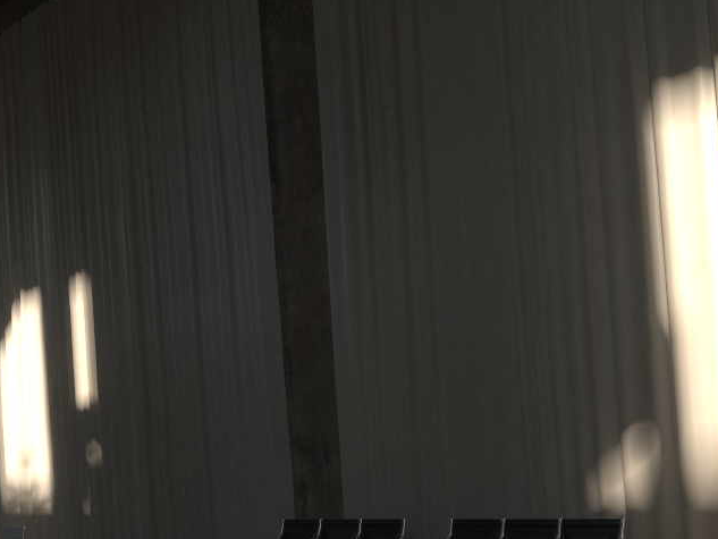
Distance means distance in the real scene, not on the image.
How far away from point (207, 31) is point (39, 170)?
4551 millimetres

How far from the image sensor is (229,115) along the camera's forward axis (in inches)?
506

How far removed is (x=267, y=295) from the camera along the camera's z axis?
39.8ft

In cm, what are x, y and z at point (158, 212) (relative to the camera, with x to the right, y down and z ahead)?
(-268, -73, 1383)

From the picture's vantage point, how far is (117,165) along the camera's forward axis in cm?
1470

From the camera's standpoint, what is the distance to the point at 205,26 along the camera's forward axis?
43.7ft

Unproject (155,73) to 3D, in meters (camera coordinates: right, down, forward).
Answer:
(-2.68, -2.56, 14.03)

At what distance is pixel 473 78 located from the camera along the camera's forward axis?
33.0 feet

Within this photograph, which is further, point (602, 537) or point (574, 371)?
point (574, 371)

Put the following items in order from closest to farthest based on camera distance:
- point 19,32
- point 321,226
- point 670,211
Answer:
point 670,211, point 321,226, point 19,32

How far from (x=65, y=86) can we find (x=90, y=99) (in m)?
0.75

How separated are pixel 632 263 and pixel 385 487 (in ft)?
12.0

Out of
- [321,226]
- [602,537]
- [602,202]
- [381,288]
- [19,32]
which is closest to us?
[602,537]

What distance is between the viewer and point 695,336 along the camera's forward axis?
8112mm

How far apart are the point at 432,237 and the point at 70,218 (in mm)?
7342

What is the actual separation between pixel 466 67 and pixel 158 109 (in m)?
5.33

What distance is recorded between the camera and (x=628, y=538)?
27.2ft

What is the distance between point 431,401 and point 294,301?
8.72ft

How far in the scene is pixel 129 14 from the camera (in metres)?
14.6

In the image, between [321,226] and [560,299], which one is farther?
[321,226]

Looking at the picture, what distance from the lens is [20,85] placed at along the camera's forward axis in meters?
16.9

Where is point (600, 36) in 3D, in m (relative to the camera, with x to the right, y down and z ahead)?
(2.12, -2.01, 9.02)
